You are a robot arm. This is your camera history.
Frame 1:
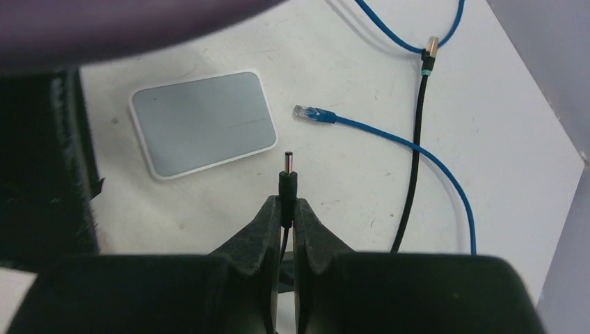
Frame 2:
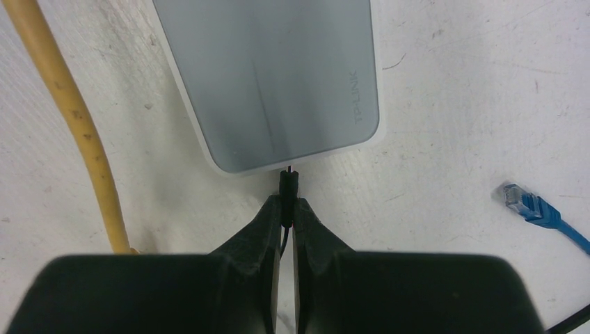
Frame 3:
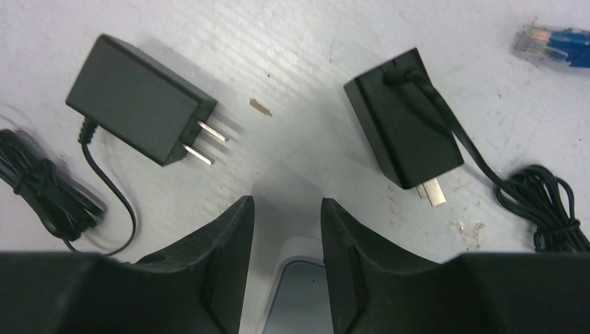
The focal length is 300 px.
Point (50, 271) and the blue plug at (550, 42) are 177 millimetres apart.
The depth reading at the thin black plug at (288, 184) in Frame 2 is 137 millimetres.
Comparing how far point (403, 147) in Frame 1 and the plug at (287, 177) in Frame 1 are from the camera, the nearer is the plug at (287, 177) in Frame 1.
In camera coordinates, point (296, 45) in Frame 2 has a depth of 101 millimetres.
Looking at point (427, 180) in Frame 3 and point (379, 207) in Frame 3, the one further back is point (379, 207) in Frame 3.
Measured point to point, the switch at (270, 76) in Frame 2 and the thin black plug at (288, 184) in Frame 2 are 51 millimetres apart.
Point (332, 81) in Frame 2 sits 107 millimetres from the camera.
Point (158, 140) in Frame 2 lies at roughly 129 millimetres from the camera.
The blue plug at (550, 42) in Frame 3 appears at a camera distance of 126 millimetres.
